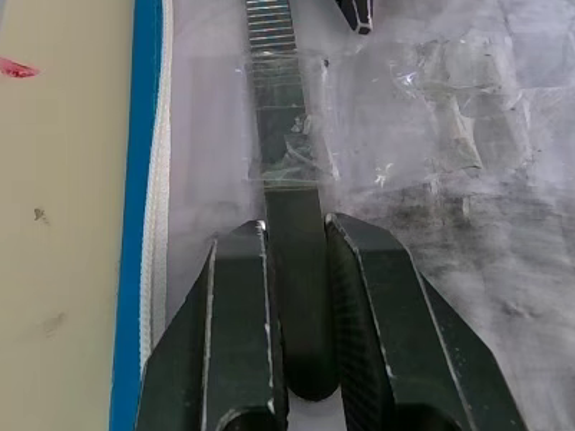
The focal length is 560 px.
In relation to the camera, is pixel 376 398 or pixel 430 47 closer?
pixel 376 398

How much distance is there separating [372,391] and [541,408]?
4.2 cm

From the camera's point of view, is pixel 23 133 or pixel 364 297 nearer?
pixel 364 297

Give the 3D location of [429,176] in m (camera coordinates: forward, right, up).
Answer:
(0.107, 0.026, 0.007)

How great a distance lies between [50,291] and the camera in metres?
0.099

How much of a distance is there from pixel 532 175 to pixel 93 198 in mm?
83

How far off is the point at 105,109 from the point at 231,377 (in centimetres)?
7.3

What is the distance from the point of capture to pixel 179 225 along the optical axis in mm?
101

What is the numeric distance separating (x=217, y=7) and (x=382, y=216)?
0.059m

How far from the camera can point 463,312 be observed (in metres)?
0.098

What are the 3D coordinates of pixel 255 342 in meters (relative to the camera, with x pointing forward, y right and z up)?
(0.065, -0.004, -0.015)

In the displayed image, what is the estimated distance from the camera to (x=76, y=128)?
0.111 meters

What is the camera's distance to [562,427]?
0.093 metres

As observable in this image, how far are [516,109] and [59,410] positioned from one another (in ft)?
0.335

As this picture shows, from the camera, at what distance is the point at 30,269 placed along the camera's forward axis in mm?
100

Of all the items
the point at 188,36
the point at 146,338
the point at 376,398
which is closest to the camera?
the point at 376,398

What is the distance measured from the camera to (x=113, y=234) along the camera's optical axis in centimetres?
10.4

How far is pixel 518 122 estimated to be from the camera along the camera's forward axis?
11.3cm

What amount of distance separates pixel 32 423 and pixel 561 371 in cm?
8.8

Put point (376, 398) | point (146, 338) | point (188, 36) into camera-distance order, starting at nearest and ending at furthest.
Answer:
1. point (376, 398)
2. point (146, 338)
3. point (188, 36)

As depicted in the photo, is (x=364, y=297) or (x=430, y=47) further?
(x=430, y=47)

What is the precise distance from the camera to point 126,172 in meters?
0.108

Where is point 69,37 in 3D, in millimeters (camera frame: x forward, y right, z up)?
(119, -48, 39)
